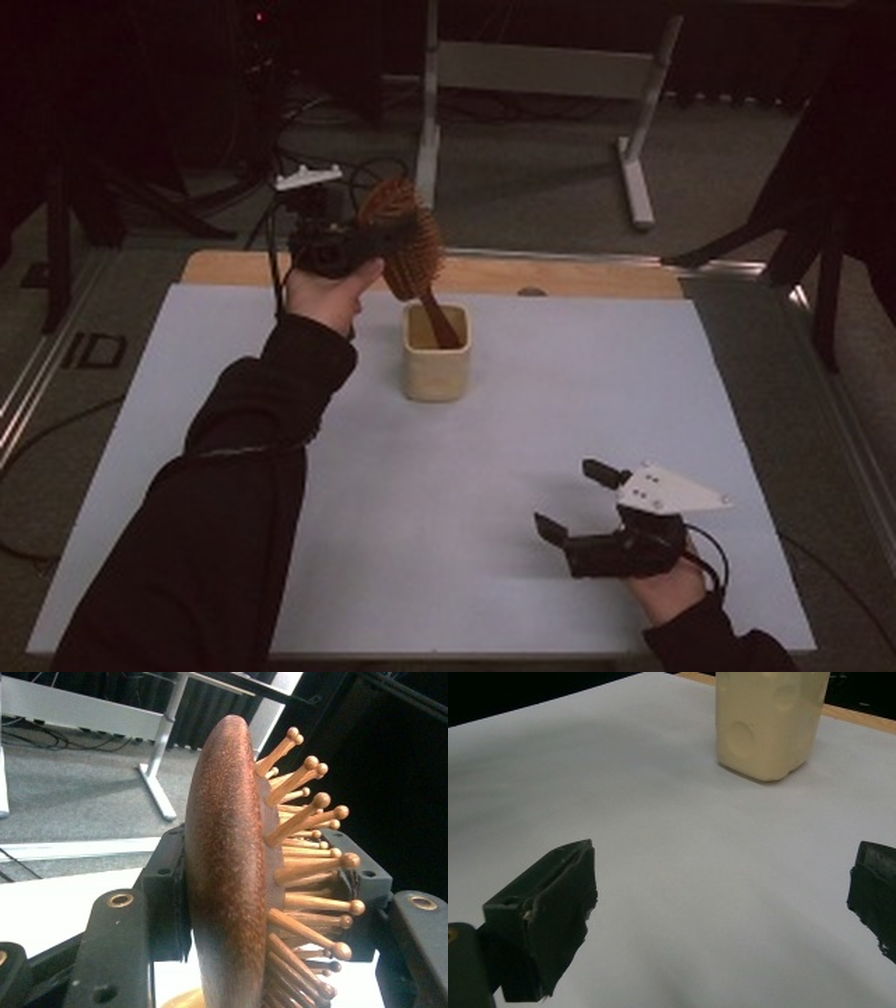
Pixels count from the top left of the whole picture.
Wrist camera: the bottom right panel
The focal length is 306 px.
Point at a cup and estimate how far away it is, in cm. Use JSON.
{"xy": [770, 720], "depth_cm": 25.3}
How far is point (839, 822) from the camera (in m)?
0.255
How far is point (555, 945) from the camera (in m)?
0.069
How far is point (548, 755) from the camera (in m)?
0.369
